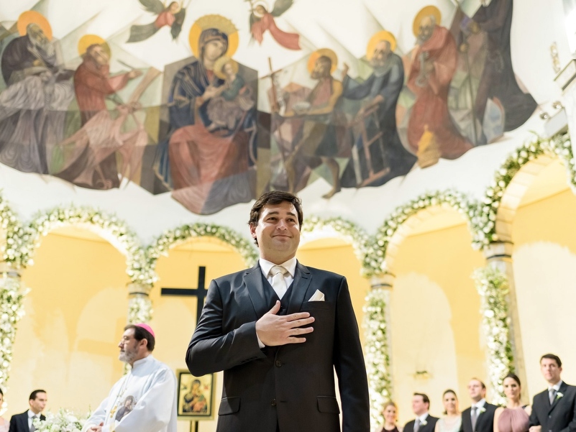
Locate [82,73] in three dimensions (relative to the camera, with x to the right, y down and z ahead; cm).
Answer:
(-520, -360, 1491)

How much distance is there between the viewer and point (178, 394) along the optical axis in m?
14.0

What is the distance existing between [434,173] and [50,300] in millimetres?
9920

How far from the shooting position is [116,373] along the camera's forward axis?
15.4 metres

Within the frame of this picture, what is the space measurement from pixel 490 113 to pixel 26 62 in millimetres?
10770

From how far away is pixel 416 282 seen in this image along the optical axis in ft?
50.1

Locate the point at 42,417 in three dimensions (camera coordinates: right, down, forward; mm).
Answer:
(-4164, 3409, 9981)

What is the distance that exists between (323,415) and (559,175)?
11.5 metres

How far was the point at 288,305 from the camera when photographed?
101 inches

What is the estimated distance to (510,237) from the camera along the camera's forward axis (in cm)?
1165

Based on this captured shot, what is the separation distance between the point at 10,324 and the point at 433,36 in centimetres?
1123

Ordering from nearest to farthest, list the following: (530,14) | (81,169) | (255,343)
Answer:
(255,343) → (530,14) → (81,169)

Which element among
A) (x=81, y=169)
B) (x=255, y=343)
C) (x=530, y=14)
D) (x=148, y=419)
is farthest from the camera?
(x=81, y=169)

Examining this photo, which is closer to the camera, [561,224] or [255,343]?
[255,343]

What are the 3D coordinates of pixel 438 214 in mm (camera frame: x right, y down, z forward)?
(3536, -34, 14066)

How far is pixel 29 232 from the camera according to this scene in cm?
1290

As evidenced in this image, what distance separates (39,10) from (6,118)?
113 inches

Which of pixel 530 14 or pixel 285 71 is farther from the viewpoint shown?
pixel 285 71

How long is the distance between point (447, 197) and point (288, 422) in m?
11.0

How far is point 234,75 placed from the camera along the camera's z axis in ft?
51.9

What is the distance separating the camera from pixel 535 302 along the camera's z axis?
13.2 metres

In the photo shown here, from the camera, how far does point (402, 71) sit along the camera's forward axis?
14.6m

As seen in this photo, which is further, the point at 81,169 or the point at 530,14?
the point at 81,169
